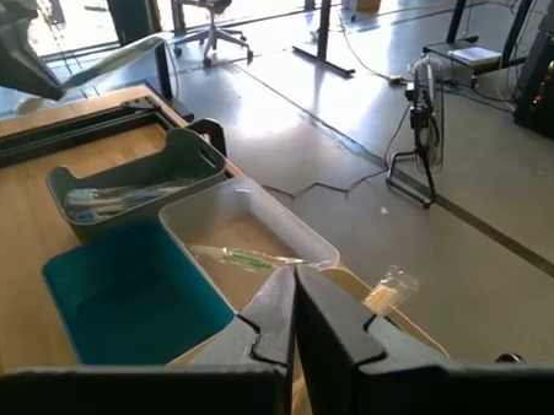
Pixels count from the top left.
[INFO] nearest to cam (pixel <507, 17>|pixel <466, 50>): pixel <466, 50>
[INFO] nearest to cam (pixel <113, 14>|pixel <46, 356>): pixel <46, 356>
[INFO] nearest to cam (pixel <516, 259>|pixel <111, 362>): pixel <111, 362>
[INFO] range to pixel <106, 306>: 0.43 metres
